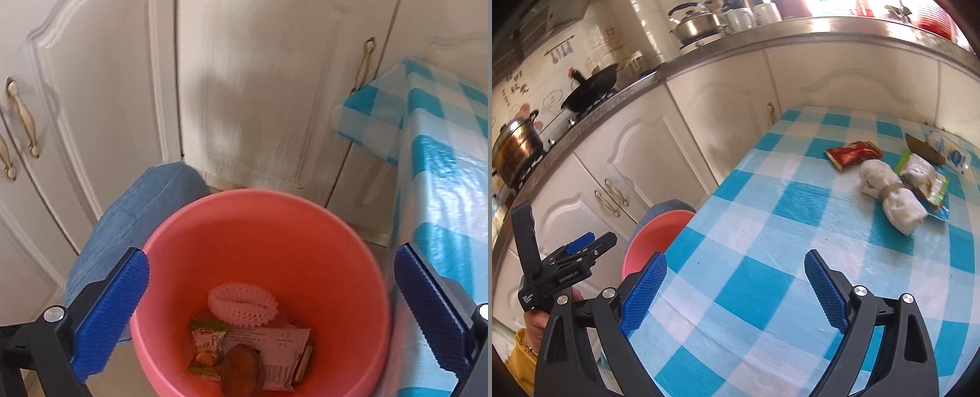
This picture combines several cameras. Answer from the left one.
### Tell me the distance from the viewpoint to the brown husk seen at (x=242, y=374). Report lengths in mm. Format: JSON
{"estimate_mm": 347}

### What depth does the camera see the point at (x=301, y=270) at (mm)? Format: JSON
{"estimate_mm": 346}

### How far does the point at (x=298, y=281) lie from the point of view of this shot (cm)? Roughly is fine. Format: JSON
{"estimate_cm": 36}

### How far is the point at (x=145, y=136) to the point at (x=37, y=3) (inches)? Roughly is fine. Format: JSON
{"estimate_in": 16}

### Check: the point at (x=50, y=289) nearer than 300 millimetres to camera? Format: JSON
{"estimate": false}

